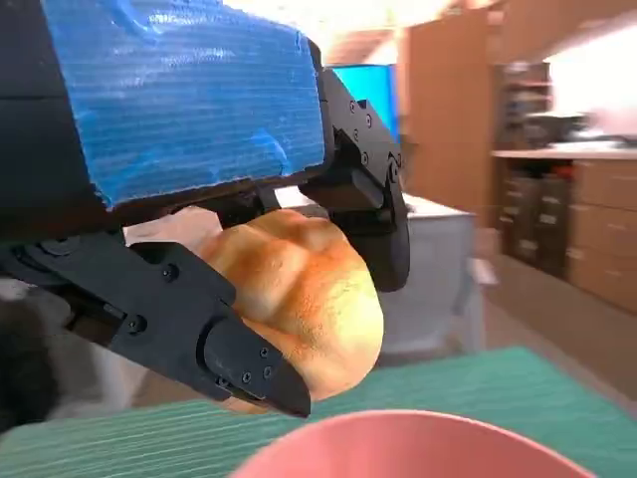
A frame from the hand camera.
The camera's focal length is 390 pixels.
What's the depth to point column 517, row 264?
10.1 feet
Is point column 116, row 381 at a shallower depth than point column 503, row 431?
no
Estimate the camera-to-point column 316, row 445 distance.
0.7 feet
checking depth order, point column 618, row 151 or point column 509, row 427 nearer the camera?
point column 509, row 427
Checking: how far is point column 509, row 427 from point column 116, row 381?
4.9 feet
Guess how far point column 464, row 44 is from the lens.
12.4 feet
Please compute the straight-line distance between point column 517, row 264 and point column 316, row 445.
10.7 feet
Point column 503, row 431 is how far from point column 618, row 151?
8.0 feet
